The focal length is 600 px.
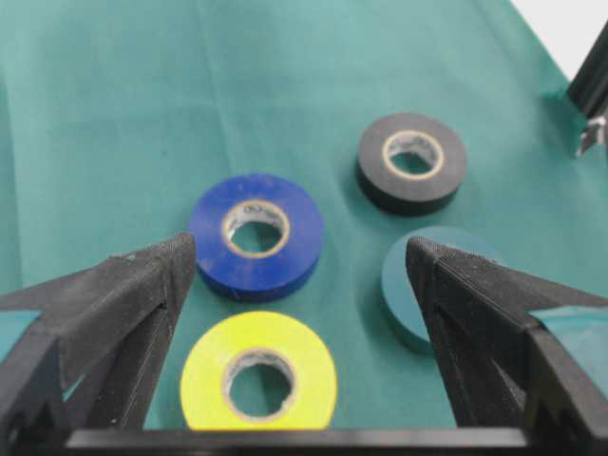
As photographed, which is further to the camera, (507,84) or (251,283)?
(507,84)

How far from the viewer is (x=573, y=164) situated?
15.40 inches

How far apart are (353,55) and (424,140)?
0.320 ft

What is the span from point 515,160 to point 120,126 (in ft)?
0.84

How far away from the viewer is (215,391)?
290mm

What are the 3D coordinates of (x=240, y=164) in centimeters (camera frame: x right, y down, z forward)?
(-3.4, -3.8, 38.1)

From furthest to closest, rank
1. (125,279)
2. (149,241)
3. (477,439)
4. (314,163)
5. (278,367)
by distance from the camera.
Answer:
(314,163), (149,241), (278,367), (125,279), (477,439)

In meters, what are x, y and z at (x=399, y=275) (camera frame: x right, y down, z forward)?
(0.056, 0.027, 0.326)

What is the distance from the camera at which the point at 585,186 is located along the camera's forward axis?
0.38m

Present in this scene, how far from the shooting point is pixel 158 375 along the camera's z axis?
5.48 inches

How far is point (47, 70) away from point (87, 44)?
35 mm

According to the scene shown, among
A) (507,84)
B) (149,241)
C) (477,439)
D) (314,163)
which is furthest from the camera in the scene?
(507,84)

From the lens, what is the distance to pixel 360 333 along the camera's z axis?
1.072 ft

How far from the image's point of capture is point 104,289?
4.42 inches

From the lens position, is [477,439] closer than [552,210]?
Yes

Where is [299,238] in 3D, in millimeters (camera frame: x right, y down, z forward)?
(3, 8, 336)

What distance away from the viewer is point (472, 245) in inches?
13.27

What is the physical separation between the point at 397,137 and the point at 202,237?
13.7 cm

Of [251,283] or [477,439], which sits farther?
[251,283]

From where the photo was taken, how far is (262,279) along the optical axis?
32.1cm

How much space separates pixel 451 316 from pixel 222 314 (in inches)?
8.19

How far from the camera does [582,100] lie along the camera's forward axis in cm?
37.7

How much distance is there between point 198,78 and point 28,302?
33.3cm
